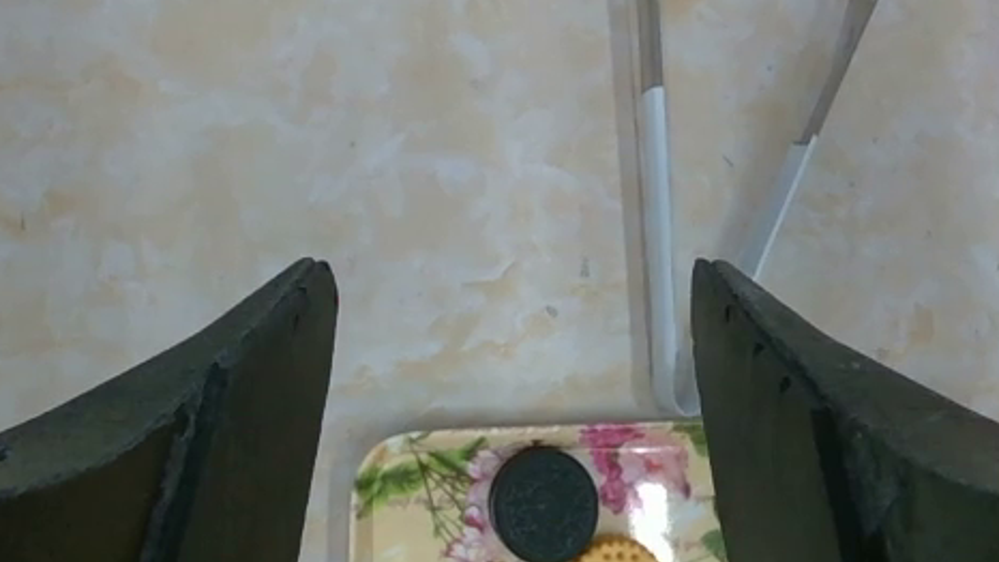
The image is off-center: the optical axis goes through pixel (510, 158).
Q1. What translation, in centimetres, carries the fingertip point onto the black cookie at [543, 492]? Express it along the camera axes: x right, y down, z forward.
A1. (1.4, 11.8, 23.3)

